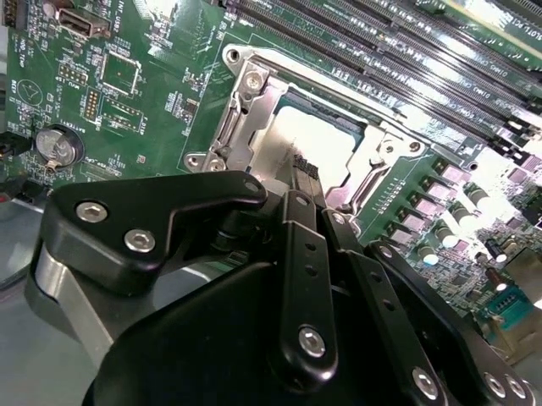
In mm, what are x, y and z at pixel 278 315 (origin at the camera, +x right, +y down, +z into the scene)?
(2, 23, 68)

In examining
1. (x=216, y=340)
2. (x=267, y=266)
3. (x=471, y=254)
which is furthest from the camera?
(x=471, y=254)

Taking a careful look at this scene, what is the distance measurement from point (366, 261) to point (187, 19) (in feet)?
0.396

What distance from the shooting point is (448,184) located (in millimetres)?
166

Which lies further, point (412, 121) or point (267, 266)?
point (412, 121)

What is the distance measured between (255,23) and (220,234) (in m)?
0.089

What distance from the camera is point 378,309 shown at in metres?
0.081

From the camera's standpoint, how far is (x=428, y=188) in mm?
164

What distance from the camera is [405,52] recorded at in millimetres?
138

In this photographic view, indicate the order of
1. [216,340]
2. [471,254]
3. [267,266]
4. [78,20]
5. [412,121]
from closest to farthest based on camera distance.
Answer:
[216,340] → [267,266] → [78,20] → [412,121] → [471,254]

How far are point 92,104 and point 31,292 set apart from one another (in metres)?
0.113

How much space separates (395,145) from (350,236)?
60 millimetres

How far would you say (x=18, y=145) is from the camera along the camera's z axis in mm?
167

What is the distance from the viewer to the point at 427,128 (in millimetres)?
154

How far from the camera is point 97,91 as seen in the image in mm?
159

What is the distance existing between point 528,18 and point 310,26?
0.276 ft

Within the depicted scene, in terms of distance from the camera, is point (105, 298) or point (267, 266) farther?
point (267, 266)

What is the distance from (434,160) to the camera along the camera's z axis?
0.162 metres

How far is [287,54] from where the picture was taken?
0.142 metres

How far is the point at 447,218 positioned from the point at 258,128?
0.366ft

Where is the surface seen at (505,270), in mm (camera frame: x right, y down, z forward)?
(135, 40, 190)

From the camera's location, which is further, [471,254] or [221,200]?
[471,254]

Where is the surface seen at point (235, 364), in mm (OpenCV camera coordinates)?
(-6, 30, 61)
